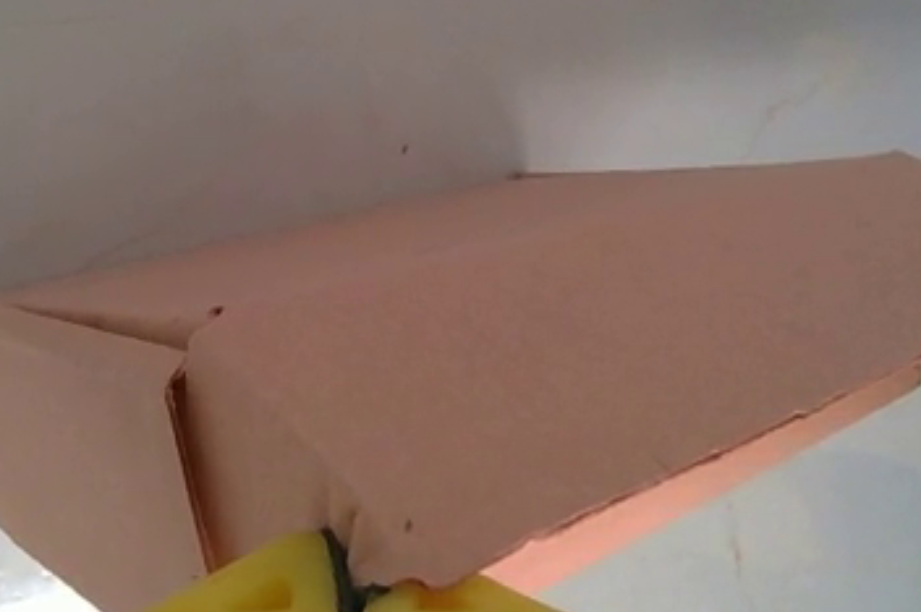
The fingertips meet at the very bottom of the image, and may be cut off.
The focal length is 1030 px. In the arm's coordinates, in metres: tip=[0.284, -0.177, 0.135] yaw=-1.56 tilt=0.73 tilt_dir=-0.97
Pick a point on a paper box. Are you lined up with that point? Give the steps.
Paper box: at (508, 375)
Spot straight below the gripper: (202, 514)
Gap right in the picture ≈ 0.024 m
Gap up in the picture ≈ 0.017 m
Picture right, in the arm's axes = (cos(yaw), sin(yaw)) = (cos(-1.56), sin(-1.56)) = (0.011, -1.000)
Picture up, in the arm's axes = (-sin(yaw), cos(yaw)) = (1.000, 0.011)
Move = gap right × picture right + gap up × picture up = 0.024 × (0.011, -1.000) + 0.017 × (1.000, 0.011) = (0.017, -0.024) m
New position = tip + move = (0.284, -0.177) + (0.017, -0.024) = (0.301, -0.201) m
Length of the move = √(0.017² + (-0.024)²) = 0.029 m
Lined up (within 0.02 m)? 0.029 ≥ 0.02, so no
